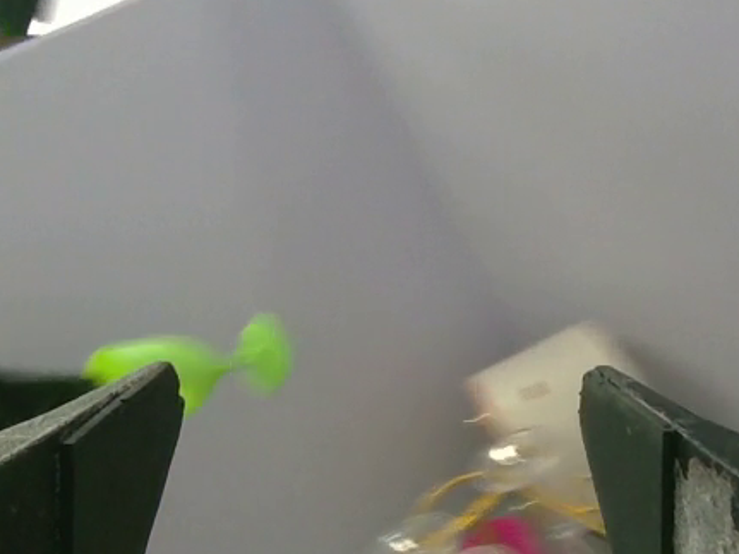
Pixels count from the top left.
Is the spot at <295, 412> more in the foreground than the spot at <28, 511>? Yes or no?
no
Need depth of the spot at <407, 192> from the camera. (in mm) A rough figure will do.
That's 1031 mm.
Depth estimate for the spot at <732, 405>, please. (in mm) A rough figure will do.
822 mm or so.
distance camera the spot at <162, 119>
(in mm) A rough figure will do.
881 mm from the camera.
